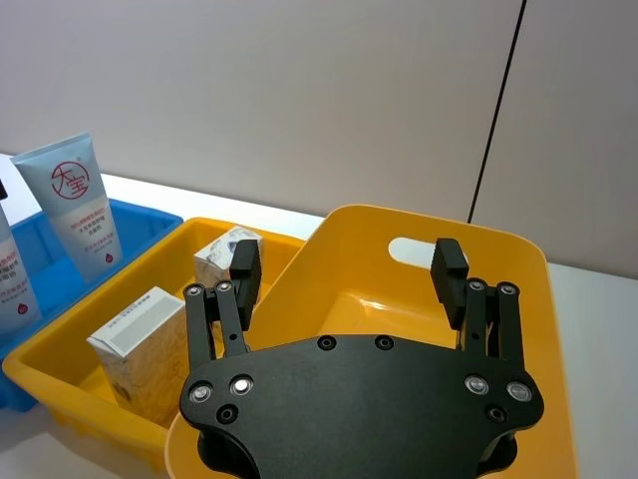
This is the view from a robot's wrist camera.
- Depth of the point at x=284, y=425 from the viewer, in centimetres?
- The depth is 10.6cm.
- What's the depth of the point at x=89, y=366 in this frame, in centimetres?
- It's 36.2cm away.
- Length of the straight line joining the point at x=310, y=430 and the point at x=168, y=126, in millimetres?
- Roughly 601mm.
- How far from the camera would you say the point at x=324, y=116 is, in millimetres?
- 516mm or so.
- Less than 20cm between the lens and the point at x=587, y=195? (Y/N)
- N
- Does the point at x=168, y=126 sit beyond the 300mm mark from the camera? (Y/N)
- Y
